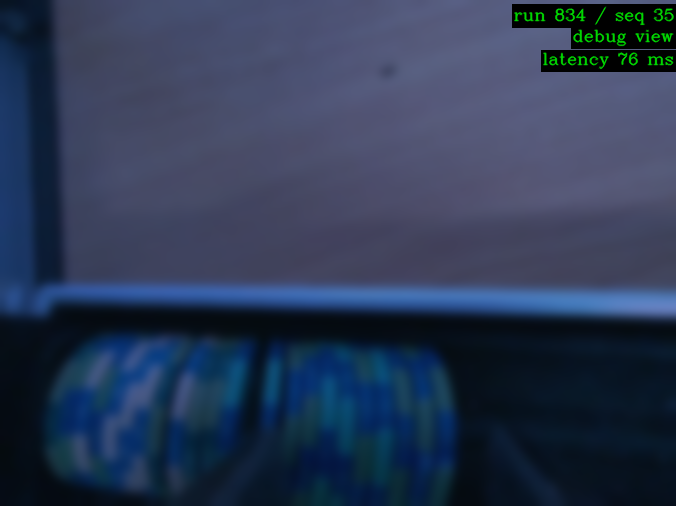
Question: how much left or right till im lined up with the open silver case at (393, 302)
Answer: right: 0.2 centimeters

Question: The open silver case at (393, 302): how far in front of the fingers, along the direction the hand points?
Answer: 2.0 centimeters

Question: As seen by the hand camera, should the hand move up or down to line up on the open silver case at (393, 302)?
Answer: up

